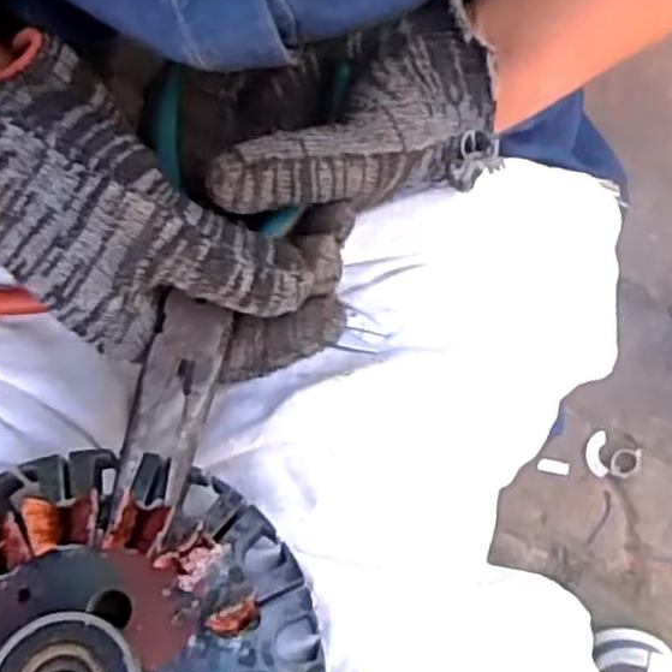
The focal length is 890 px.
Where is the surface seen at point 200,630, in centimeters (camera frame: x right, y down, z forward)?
(-4.1, 8.9, 28.3)

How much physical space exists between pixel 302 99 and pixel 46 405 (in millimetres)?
153

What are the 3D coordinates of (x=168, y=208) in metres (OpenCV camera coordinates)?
(-0.052, -0.041, 0.282)

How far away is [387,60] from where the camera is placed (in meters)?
0.327

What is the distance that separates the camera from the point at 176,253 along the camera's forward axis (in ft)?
0.932

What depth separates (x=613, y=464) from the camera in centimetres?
73.0

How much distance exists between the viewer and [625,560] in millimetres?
718

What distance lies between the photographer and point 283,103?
348mm

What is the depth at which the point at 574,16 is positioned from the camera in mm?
338

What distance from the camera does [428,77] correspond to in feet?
1.065

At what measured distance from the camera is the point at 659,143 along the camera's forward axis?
2.616ft

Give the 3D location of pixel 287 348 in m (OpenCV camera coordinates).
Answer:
(-0.016, 0.003, 0.315)

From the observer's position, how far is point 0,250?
286mm
